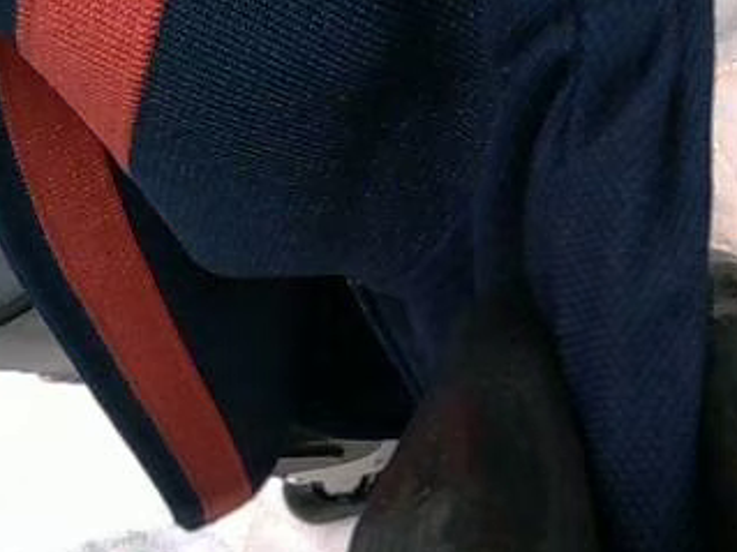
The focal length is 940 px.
Could you figure out which of the point at (149, 116) and the point at (560, 248) is farther away? point at (149, 116)
Could you figure out which of the point at (10, 116) and the point at (551, 287) is farther away? point at (10, 116)
Could you figure out which of the point at (435, 107) and the point at (643, 123) is farther away? point at (435, 107)
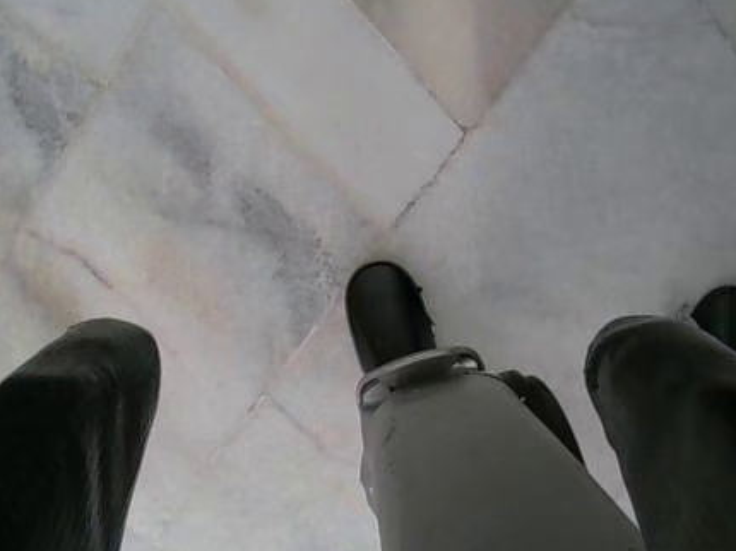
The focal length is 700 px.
Could you figure out which of the point at (156, 98) and the point at (69, 358) is farther away? point at (156, 98)
Could you figure out which of the point at (214, 141) and the point at (668, 416) is farther away? point at (214, 141)
Could you figure out which of the point at (673, 445) and the point at (279, 372) is farther away? point at (279, 372)
